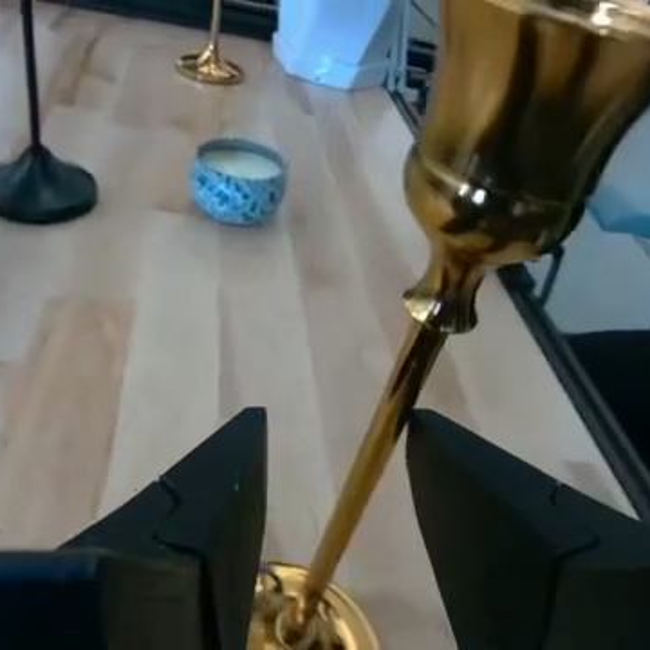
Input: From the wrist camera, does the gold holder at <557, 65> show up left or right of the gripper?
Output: right
